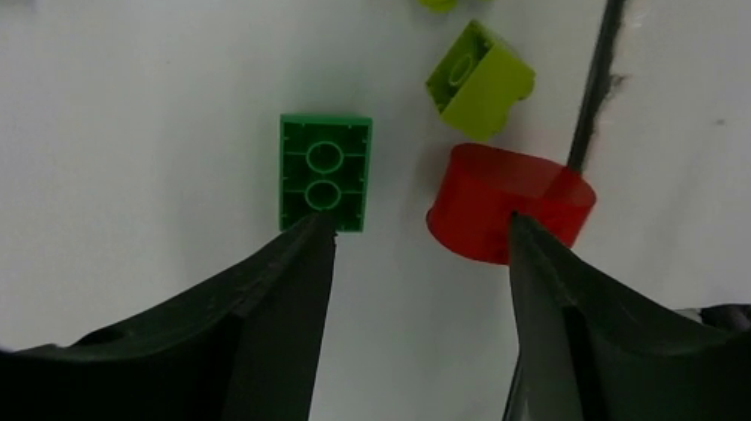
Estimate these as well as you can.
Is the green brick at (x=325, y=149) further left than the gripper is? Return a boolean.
True
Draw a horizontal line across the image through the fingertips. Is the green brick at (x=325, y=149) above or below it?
The green brick at (x=325, y=149) appears above the fingertips in the image.
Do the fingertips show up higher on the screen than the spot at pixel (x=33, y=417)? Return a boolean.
True.
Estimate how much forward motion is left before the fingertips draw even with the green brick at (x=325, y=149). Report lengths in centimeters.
I'd say 5.5 cm.
